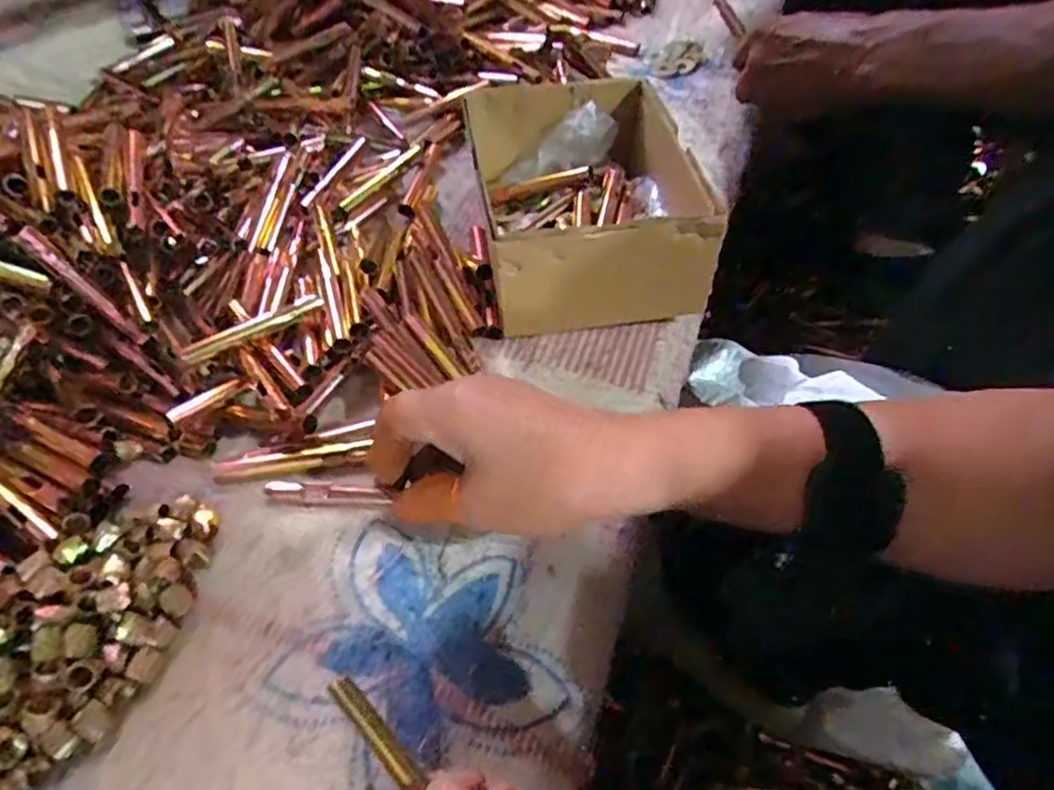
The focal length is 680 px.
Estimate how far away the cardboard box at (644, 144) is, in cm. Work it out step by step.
Endpoints: (485, 207), (724, 207)
Actual size ≈ 16.2 cm
Size in pixels = 724 - 485 = 239 px
Depth = focal length · actual size / size in pixels = 680 · 16.2 / 239 = 46.1 cm
